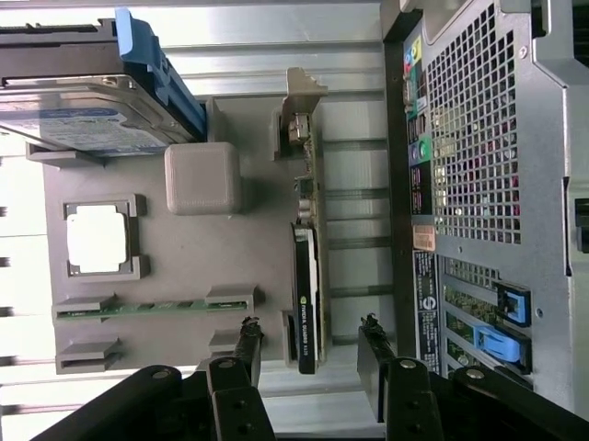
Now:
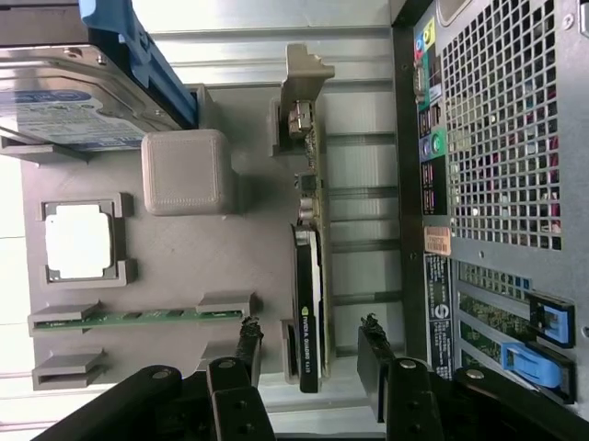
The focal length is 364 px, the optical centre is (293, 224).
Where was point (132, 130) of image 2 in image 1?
[148, 138]
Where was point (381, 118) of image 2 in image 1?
[374, 126]
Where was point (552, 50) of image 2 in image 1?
[512, 74]
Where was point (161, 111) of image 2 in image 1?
[175, 123]
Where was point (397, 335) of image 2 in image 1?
[388, 326]
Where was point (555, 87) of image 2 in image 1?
[515, 106]
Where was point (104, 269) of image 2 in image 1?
[120, 264]
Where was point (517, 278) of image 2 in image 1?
[487, 269]
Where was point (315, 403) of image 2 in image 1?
[312, 389]
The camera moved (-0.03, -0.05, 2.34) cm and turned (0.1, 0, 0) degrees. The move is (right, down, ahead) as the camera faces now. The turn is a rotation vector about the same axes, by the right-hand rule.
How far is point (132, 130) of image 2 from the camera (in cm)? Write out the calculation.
Same point in image 1: (148, 138)
Lens distortion: small
With the camera's turn undone = (148, 138) rotated by (-0.1, 0, 0) degrees = (148, 139)
Disparity in x = 148 - 132 = 16 px
Pixels from centre = 148 - 293 = -145 px
Depth = (focal length * move right - pixels from centre * move ahead) / disparity = (364 * (-0.03) - (-145) * 2.34) / 16 = (-10.92 - (-339.3)) / 16 = 328.38 / 16 = 20.5 cm
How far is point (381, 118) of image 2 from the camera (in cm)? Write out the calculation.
Same point in image 1: (374, 126)
Lens distortion: small
With the camera's turn undone = (374, 126) rotated by (-0.1, 0, 0) degrees = (374, 127)
Disparity in y = 127 - 118 = 9 px, too small to triangulate
Depth ≈ 27.0 cm
